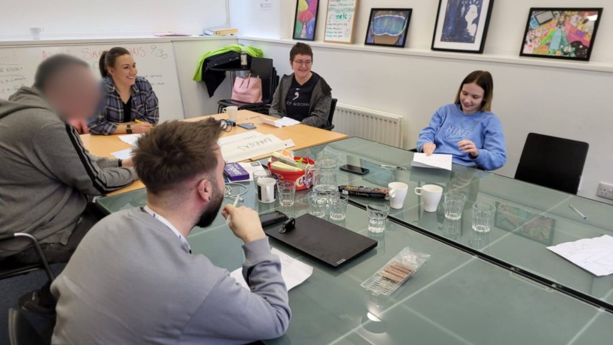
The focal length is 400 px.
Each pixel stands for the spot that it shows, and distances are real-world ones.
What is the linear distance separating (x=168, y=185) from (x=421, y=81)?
2.80 m

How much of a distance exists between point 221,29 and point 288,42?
4.12 ft

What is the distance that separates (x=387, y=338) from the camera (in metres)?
0.93

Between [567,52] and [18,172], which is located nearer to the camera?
[18,172]

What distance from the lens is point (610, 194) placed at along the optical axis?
8.27 ft

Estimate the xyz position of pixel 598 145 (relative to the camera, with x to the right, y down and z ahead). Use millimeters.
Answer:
(1807, -168, 2490)

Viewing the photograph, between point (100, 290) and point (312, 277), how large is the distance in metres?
0.57

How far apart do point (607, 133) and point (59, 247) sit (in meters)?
2.98

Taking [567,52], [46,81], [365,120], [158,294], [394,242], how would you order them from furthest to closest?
[365,120]
[567,52]
[394,242]
[158,294]
[46,81]

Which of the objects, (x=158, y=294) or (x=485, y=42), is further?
(x=485, y=42)

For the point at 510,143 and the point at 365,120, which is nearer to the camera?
the point at 510,143

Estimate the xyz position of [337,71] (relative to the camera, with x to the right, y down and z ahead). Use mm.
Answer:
(313, -1006, 4020)

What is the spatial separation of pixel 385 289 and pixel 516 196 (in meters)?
0.91

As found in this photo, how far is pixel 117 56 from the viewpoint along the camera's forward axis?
2.23 m

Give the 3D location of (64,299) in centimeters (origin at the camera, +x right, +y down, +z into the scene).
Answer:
(-50, 26, 83)

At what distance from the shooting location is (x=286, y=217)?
59.3 inches

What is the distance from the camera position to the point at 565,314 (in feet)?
3.32

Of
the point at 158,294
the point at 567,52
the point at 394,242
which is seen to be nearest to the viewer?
the point at 158,294

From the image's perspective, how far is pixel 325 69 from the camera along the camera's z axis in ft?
13.6

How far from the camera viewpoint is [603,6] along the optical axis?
2.36 m

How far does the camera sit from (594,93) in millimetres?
2418

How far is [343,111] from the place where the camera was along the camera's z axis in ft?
13.1

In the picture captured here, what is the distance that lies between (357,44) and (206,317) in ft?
11.3
